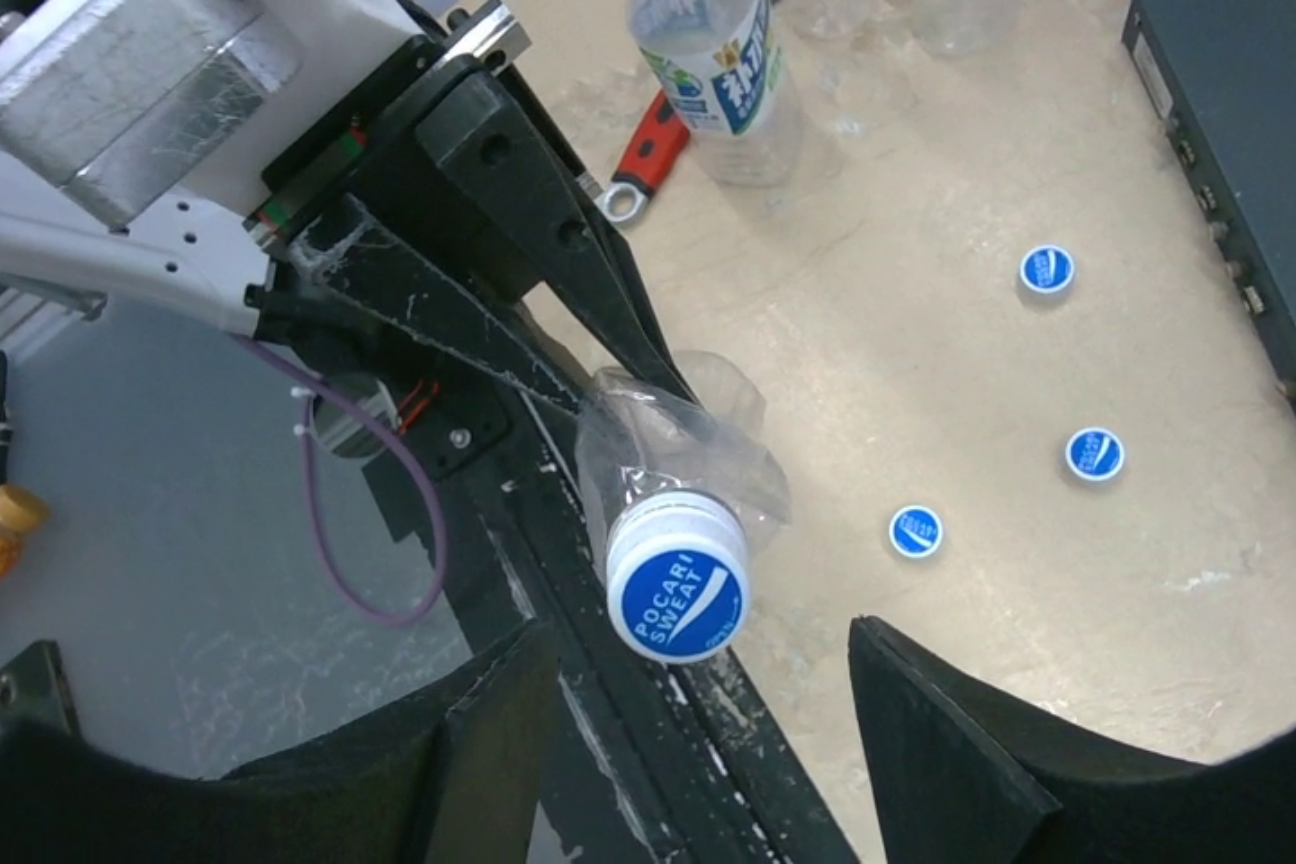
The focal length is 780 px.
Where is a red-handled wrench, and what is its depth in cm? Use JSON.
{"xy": [661, 135], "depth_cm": 54.3}
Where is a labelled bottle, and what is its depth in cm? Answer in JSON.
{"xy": [710, 44], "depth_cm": 39.3}
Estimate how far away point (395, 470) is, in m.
0.556
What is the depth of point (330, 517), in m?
0.566
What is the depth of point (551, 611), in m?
0.502
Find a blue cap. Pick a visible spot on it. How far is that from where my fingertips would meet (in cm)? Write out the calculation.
Where the fingertips would meet: pixel (703, 634), depth ≈ 14.6 cm
Blue cap: pixel (1097, 450), depth ≈ 41.5 cm
Forward = object depth − fingertip depth = 41.5 − 14.6 = 26.9 cm
Right of the fingertips ≈ 20.6 cm
Down from the fingertips ≈ -3.1 cm
Total distance = √(forward² + right² + down²) = √(26.9² + 20.6² + (-3.1)²) = 34.0 cm
